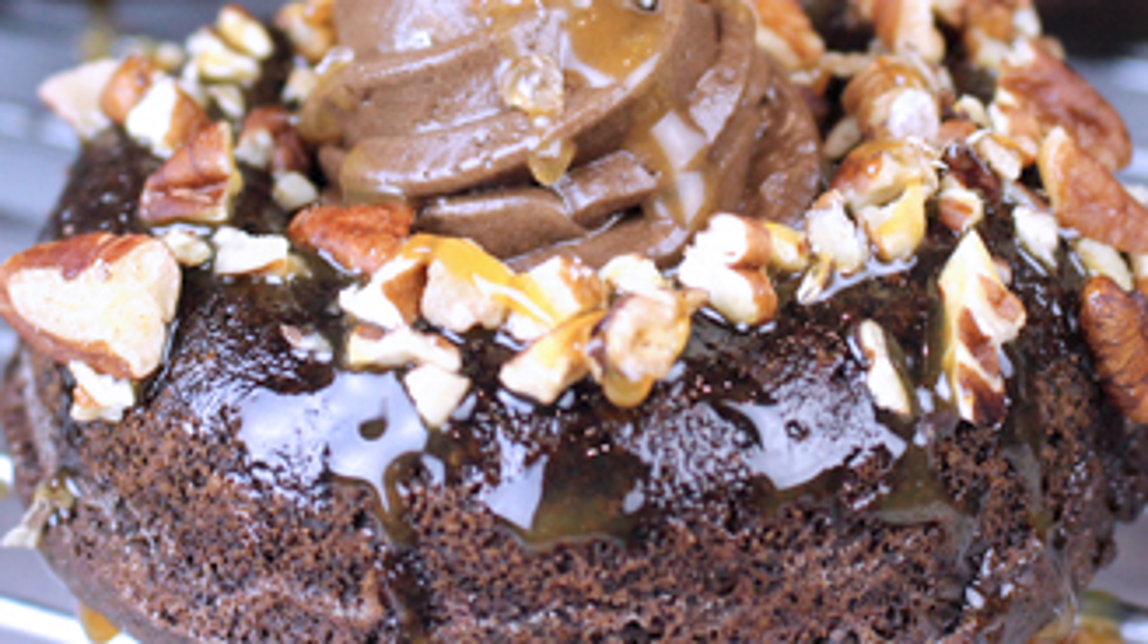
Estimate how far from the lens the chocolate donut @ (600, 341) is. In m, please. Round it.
That's 0.23 meters.
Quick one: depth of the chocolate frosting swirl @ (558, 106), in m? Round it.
About 0.24 meters.
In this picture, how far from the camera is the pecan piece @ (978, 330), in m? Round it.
Roughly 0.24 meters.
